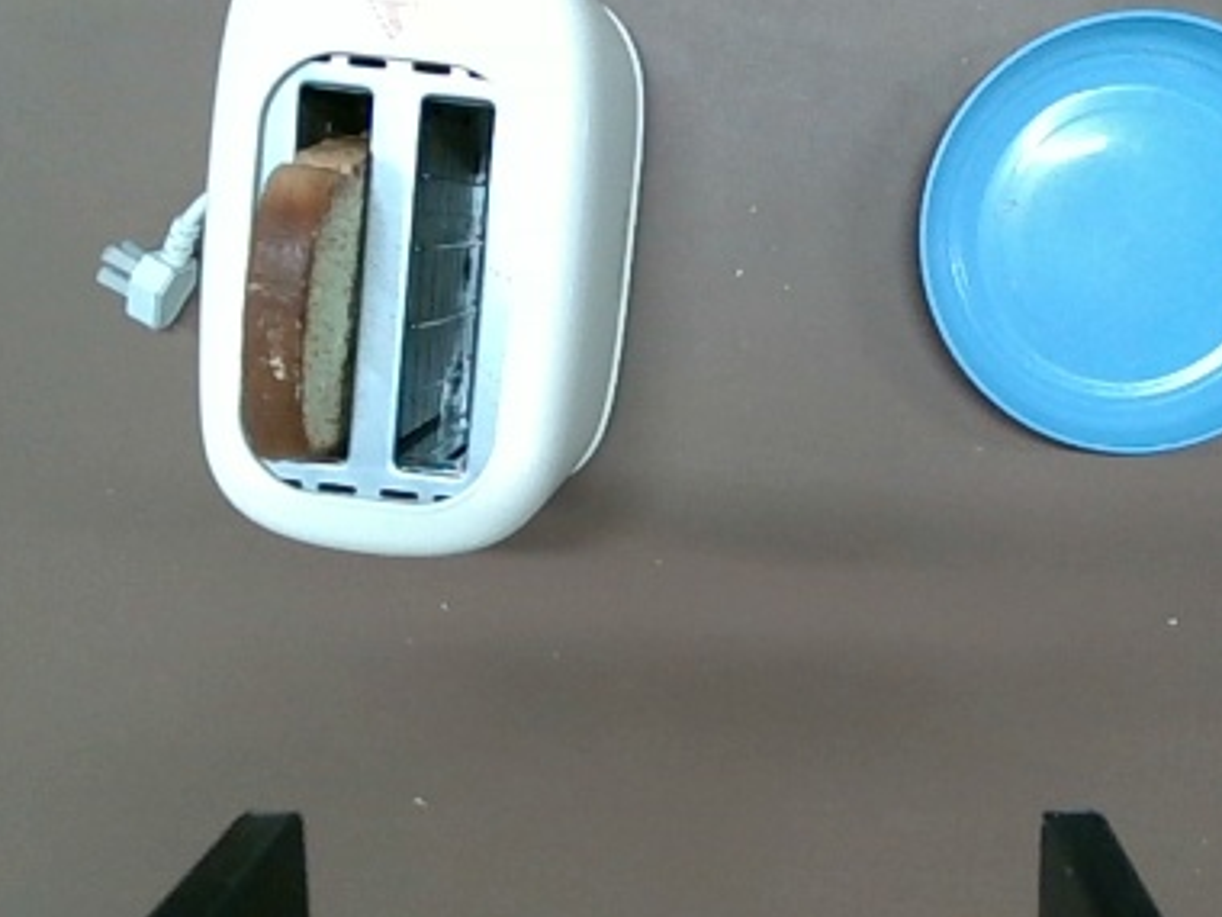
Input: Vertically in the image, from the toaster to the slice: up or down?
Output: Down
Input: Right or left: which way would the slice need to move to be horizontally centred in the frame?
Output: Right
